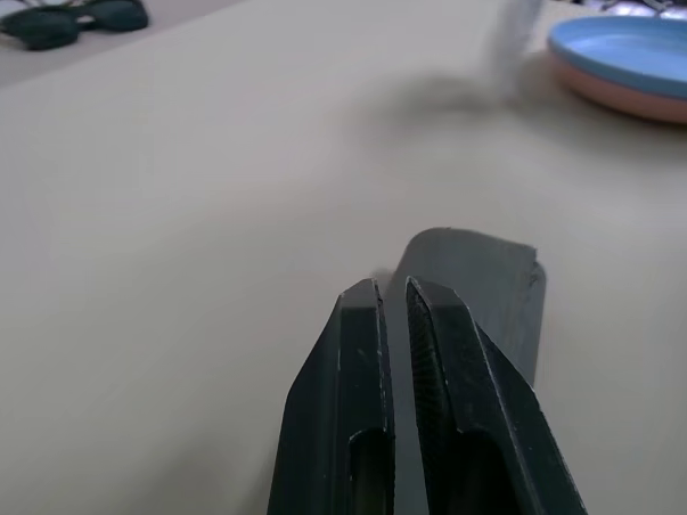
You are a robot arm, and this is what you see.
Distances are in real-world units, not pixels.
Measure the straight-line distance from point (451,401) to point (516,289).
about 0.117 m
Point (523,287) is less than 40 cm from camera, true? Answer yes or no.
yes
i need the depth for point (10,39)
about 0.477 m
